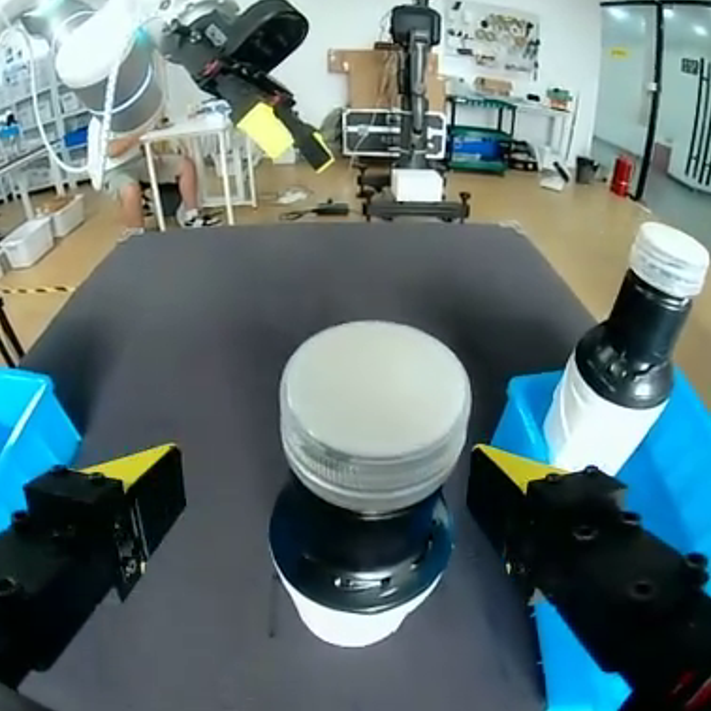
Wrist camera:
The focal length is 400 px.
(1) In a camera coordinate system whose z axis points into the scene, would the cap located at (375, 395) sit at a lower z than the bottle located at (617, 382)?
Solution: Yes
(2) If I put my fingers on the right side of the bottle located at (617, 382), from the camera's view, are they between the bottle located at (617, 382) and the cap located at (375, 395)?
Solution: No
(3) By the rule that equal-sized things look smaller with distance, which of two equal-sized objects at these positions would seem smallest, the bottle located at (617, 382) or the cap located at (375, 395)?
Solution: The bottle
(4) Swiping on a touchscreen showing this image from the cap located at (375, 395) straight over to the bottle located at (617, 382), would the swipe go right or left?
Solution: Right
